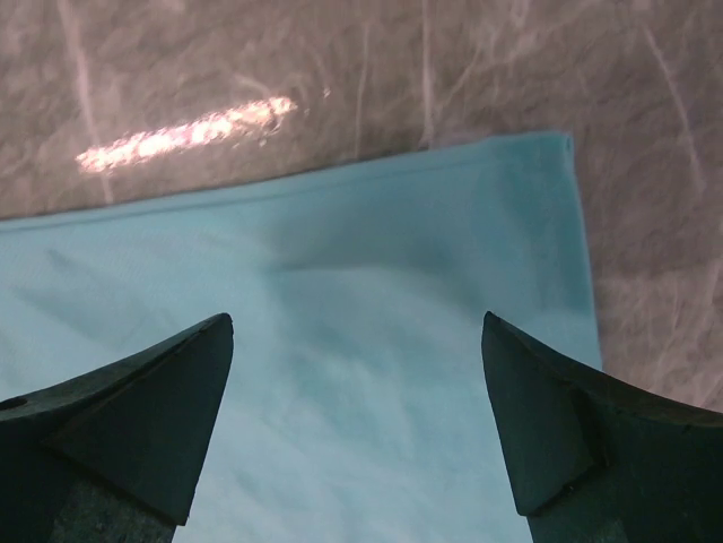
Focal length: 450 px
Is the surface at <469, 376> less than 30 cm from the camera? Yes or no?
Yes.
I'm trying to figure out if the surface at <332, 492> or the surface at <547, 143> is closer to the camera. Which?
The surface at <547, 143>.
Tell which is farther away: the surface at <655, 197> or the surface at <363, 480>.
The surface at <363, 480>.
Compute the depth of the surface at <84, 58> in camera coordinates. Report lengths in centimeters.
14.3 cm.
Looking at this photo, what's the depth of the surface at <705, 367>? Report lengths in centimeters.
17.5 cm.
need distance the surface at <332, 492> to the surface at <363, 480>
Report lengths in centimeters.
1.8 cm.
